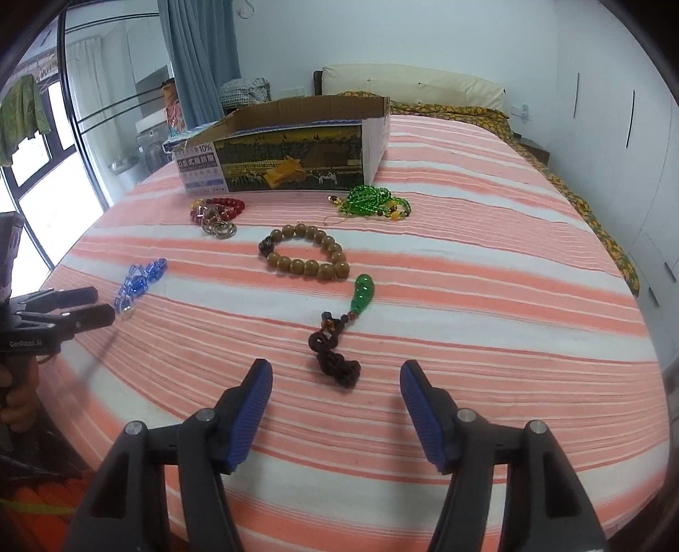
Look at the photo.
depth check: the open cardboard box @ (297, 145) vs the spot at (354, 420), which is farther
the open cardboard box @ (297, 145)

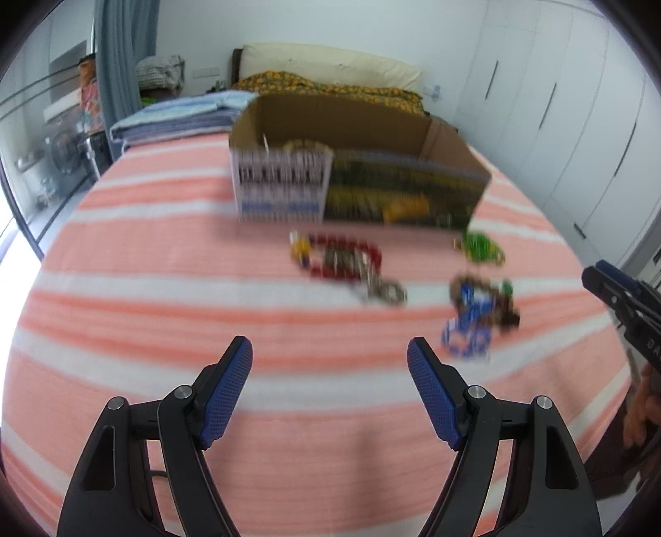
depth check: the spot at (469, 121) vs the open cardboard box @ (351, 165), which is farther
the spot at (469, 121)

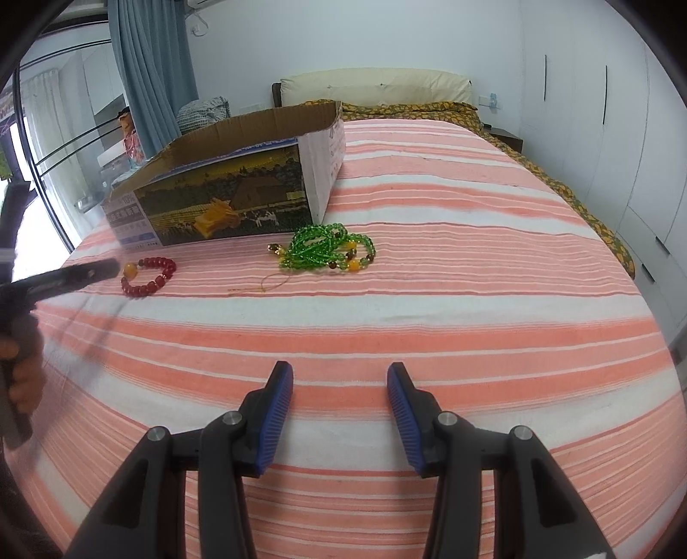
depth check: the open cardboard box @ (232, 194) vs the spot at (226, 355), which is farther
the open cardboard box @ (232, 194)

